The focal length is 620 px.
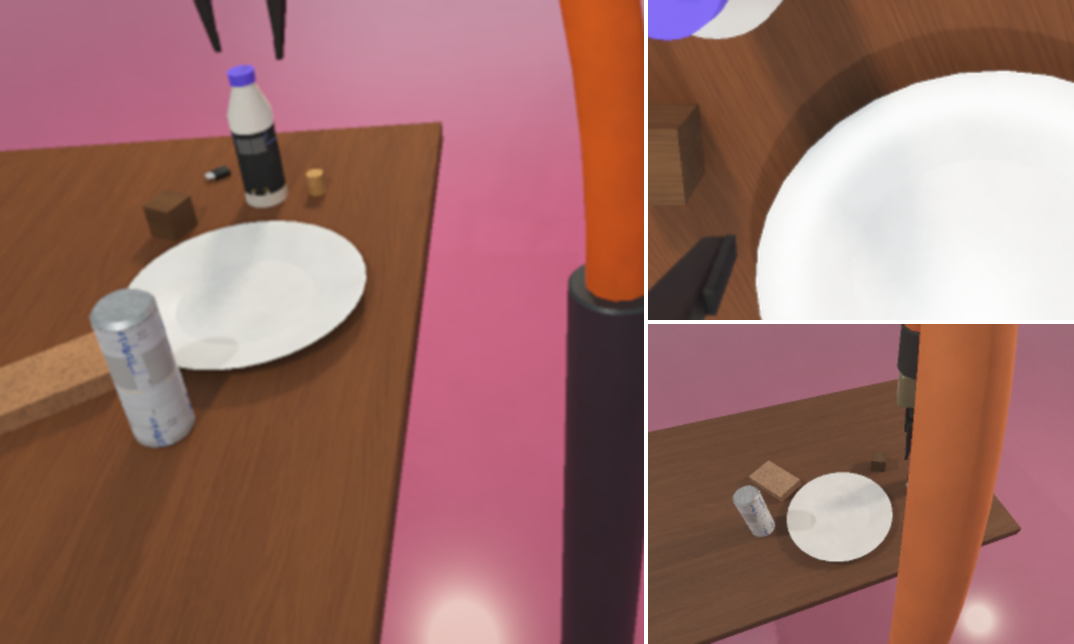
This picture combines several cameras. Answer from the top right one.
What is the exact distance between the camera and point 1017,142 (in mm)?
326

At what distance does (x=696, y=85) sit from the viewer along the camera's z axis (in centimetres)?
32.4

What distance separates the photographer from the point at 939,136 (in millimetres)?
322

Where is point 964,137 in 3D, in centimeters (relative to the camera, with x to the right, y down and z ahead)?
(5.4, -1.2, 32.4)

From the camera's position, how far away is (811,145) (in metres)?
0.34

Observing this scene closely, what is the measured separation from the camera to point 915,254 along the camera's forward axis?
358mm

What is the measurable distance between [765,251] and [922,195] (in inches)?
3.58

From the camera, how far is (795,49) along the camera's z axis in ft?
1.04

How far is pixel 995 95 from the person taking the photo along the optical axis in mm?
307

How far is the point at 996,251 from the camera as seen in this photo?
356 millimetres

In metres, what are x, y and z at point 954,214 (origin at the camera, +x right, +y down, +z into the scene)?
(0.052, 0.030, 0.347)

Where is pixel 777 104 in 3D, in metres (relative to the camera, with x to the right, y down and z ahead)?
(-0.044, -0.030, 0.327)

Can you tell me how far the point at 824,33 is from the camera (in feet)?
1.02
